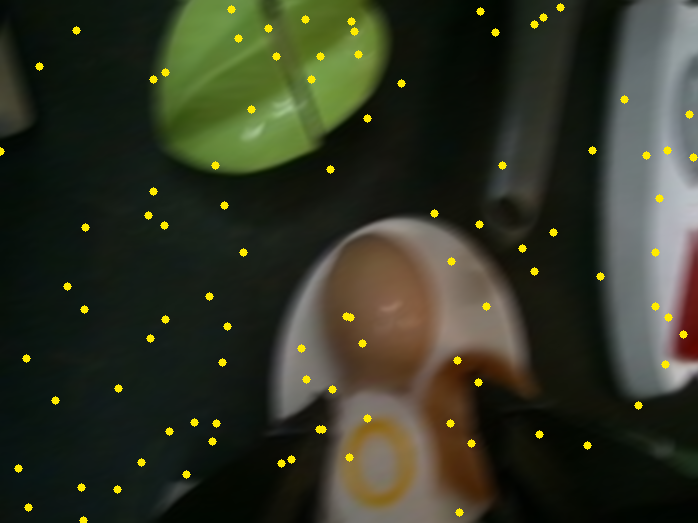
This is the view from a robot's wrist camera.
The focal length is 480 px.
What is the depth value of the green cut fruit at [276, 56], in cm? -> 14.0 cm
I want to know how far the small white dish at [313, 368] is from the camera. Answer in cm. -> 18.1 cm
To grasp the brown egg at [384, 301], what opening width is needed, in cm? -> 4.0 cm
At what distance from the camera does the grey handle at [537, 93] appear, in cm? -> 16.3 cm
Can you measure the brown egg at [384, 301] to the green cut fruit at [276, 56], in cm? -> 6.5 cm
